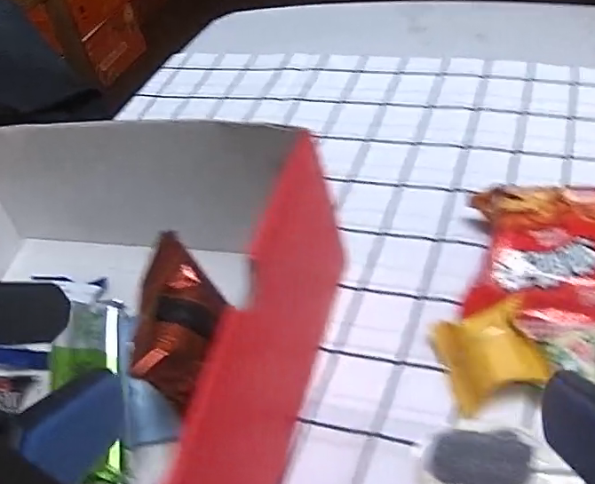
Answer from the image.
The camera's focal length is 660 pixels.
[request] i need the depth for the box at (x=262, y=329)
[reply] 12.1in.
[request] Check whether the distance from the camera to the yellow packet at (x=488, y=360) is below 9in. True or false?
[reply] False.
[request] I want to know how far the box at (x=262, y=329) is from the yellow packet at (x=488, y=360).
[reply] 4.8in.
